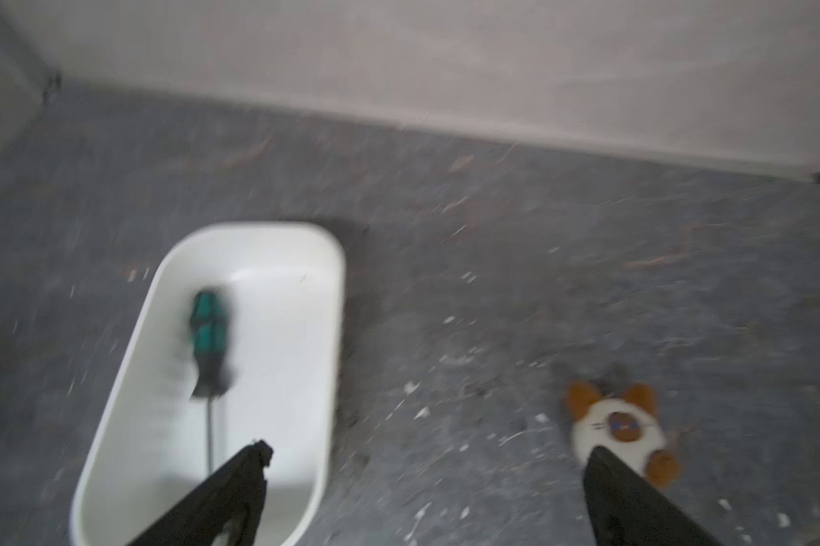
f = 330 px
Query: How far from the tips of my gripper is the plush toy @ x=617, y=424? Answer in centimetres. Round it.
Result: 24
